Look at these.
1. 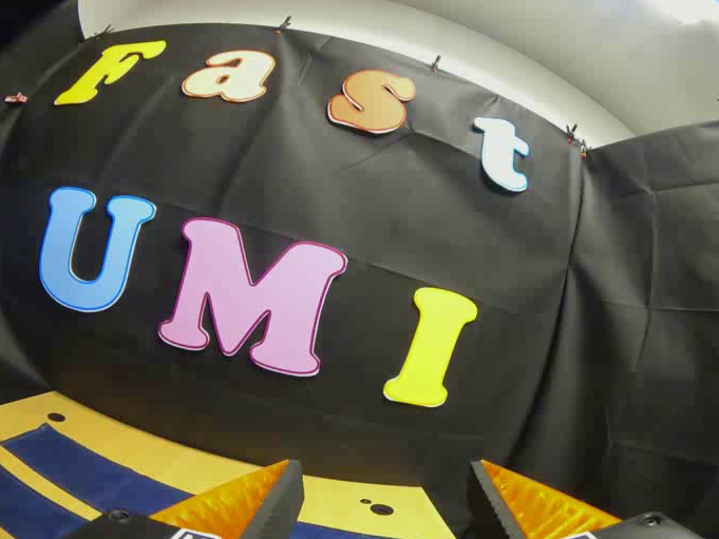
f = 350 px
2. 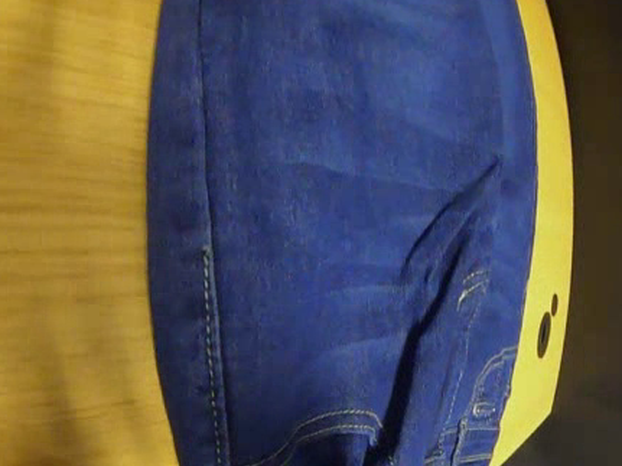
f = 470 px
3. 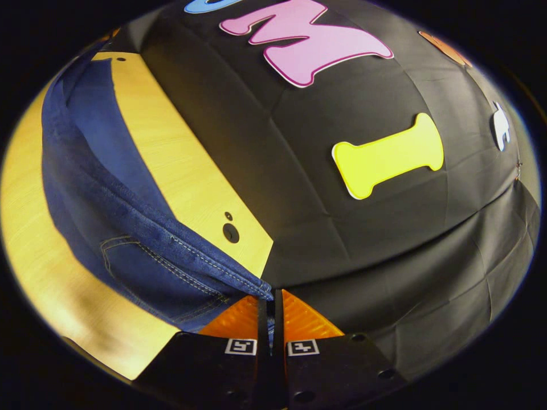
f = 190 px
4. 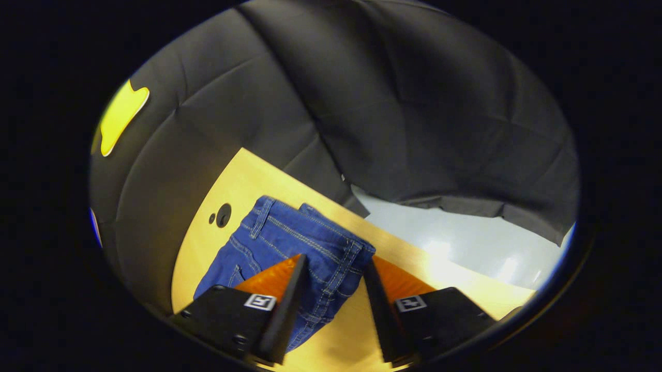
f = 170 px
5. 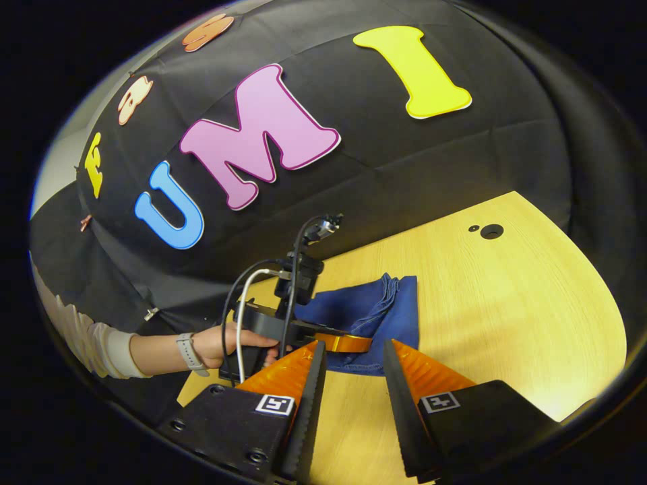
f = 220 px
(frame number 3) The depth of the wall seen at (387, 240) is 429mm.
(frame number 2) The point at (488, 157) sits 211mm from the camera.
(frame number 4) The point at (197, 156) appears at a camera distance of 248mm.
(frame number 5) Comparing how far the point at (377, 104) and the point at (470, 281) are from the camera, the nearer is the point at (470, 281).
